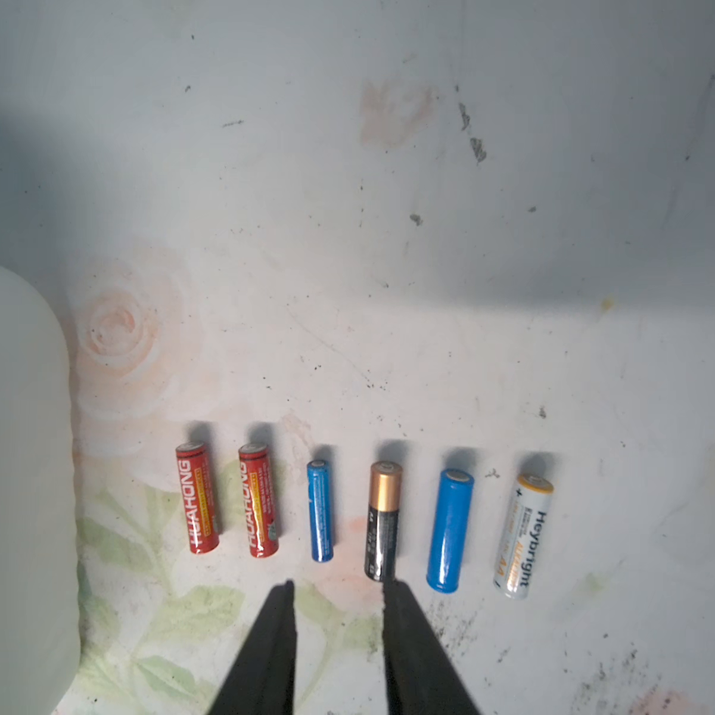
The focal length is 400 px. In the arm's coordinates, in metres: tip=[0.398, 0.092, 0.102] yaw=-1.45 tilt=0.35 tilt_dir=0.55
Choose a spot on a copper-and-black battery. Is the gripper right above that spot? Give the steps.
Copper-and-black battery: at (385, 470)
Spot straight below the gripper: (356, 454)
Error right in the picture ≈ 0.013 m
Error up in the picture ≈ -0.003 m
Picture right, in the arm's axes = (cos(yaw), sin(yaw)) = (cos(-1.45), sin(-1.45)) = (0.121, -0.993)
Picture up, in the arm's axes = (-sin(yaw), cos(yaw)) = (0.993, 0.121)
Move = error right × picture right + error up × picture up = 0.013 × (0.121, -0.993) + (-0.003) × (0.993, 0.121) = (-0.001, -0.013) m
New position = tip + move = (0.398, 0.092) + (-0.001, -0.013) = (0.397, 0.079) m
Length of the move = √((-0.001)² + (-0.013)²) = 0.013 m
Lined up (within 0.02 m)? 0.013 < 0.02, so yes
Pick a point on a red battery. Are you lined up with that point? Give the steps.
Red battery: at (202, 525)
Spot straight below the gripper: (356, 454)
Error right in the picture ≈ -0.069 m
Error up in the picture ≈ -0.032 m
Picture right, in the arm's axes = (cos(yaw), sin(yaw)) = (cos(-1.45), sin(-1.45)) = (0.121, -0.993)
Picture up, in the arm's axes = (-sin(yaw), cos(yaw)) = (0.993, 0.121)
Move = error right × picture right + error up × picture up = -0.069 × (0.121, -0.993) + (-0.032) × (0.993, 0.121) = (-0.040, 0.065) m
New position = tip + move = (0.398, 0.092) + (-0.040, 0.065) = (0.358, 0.157) m
Length of the move = √((-0.040)² + 0.065²) = 0.076 m
Lined up (within 0.02 m)? 0.076 ≥ 0.02, so no
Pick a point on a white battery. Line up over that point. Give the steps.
White battery: at (532, 495)
Spot straight below the gripper: (356, 454)
Error right in the picture ≈ 0.072 m
Error up in the picture ≈ -0.008 m
Picture right, in the arm's axes = (cos(yaw), sin(yaw)) = (cos(-1.45), sin(-1.45)) = (0.121, -0.993)
Picture up, in the arm's axes = (-sin(yaw), cos(yaw)) = (0.993, 0.121)
Move = error right × picture right + error up × picture up = 0.072 × (0.121, -0.993) + (-0.008) × (0.993, 0.121) = (0.001, -0.072) m
New position = tip + move = (0.398, 0.092) + (0.001, -0.072) = (0.399, 0.020) m
Length of the move = √(0.001² + (-0.072)²) = 0.072 m
Lined up before moving (within 0.02 m)? 0.072 ≥ 0.02, so no
